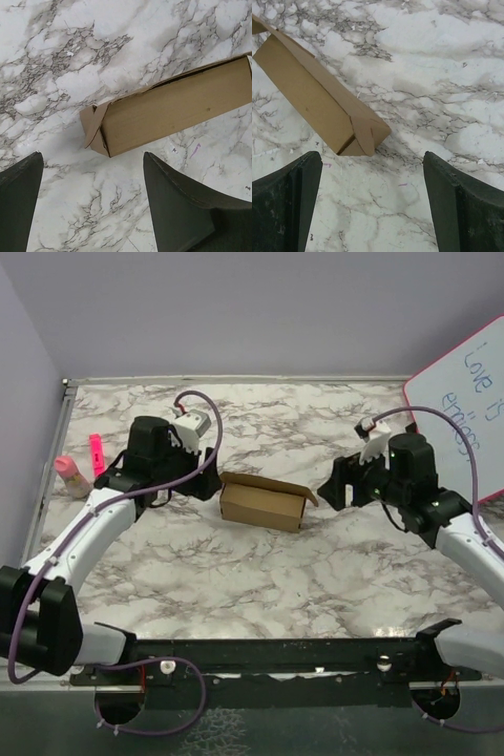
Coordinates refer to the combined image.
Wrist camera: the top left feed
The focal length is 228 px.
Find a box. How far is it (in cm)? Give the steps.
Position in the image: (177, 108)
Edges: (182, 73), (199, 122)
Apparent span = sqrt((199 - 182)^2 + (122 - 73)^2) = 52 px
Actual span: about 5.2 cm
Depth = focal length * actual span / apparent span = 228 * 5.2 / 52 = 22.8 cm
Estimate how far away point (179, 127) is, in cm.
22.2
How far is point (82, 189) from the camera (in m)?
0.292
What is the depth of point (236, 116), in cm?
34.7
